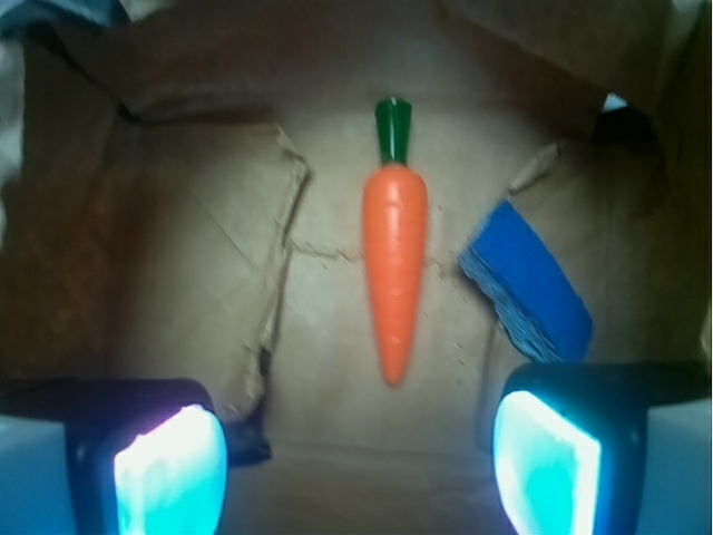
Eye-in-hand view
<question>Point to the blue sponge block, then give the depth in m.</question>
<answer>(530, 283), 0.147 m</answer>
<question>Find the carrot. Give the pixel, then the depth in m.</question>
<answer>(394, 255), 0.158 m</answer>
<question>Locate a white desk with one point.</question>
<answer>not in this picture</answer>
